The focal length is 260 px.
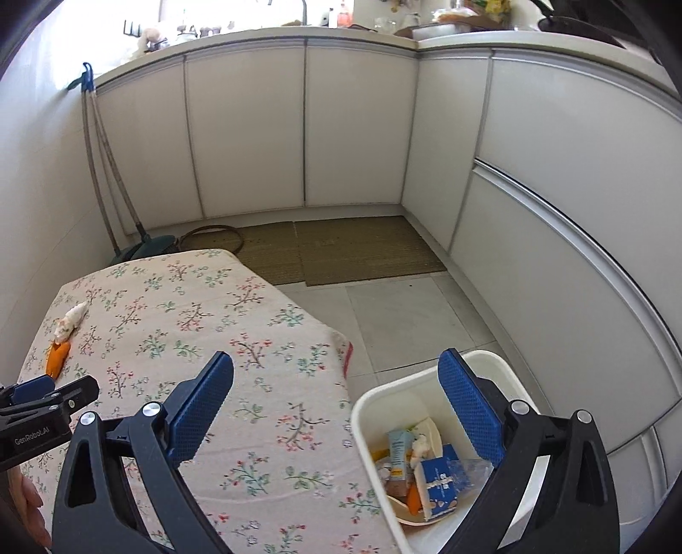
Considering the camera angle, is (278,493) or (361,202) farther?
(361,202)

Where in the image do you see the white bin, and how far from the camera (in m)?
(431, 409), 0.365 m

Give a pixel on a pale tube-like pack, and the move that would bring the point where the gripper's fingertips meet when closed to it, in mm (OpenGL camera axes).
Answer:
(399, 454), offset (101, -241, -219)

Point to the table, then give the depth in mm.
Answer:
[239, 426], 229 mm

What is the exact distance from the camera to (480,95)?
465mm

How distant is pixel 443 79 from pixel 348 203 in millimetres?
609

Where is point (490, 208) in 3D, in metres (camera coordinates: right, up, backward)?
(0.384, 0.182, -0.552)

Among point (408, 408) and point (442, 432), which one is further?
point (442, 432)

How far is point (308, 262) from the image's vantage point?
0.866m

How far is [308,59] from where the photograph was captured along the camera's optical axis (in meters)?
0.618

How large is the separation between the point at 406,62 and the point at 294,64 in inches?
15.44

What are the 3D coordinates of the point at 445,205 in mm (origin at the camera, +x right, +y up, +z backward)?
(344, 241, -749)

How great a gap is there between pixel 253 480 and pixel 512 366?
66.1 cm

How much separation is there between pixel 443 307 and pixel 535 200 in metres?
0.417

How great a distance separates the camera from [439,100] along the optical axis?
25.03 inches

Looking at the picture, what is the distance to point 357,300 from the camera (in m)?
0.745

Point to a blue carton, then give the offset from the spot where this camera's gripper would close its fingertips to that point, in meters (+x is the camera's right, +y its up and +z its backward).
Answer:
(441, 480), offset (0.161, -0.267, -0.164)

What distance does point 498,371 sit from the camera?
0.290 metres

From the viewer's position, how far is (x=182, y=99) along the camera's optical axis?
59.9 cm

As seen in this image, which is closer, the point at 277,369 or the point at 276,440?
the point at 276,440

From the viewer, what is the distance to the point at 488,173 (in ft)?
1.752
